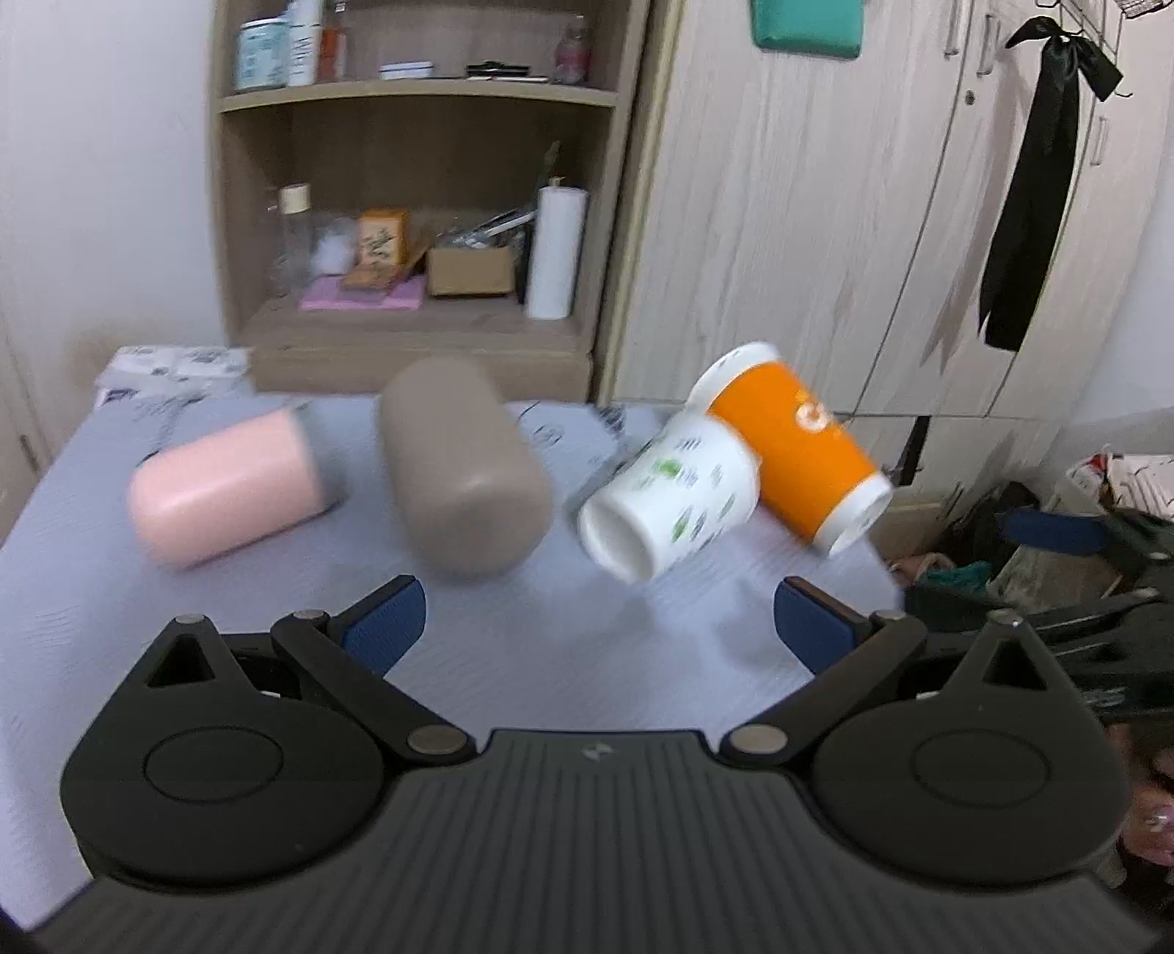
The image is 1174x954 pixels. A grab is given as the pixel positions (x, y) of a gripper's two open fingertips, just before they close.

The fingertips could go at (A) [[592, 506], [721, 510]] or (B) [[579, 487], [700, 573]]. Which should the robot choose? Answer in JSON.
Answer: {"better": "B", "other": "too_narrow"}

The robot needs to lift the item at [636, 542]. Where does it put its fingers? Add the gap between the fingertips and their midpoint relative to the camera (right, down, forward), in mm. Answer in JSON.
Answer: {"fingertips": [[619, 463], [728, 539]], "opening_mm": 75, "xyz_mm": [41, 26, 289]}

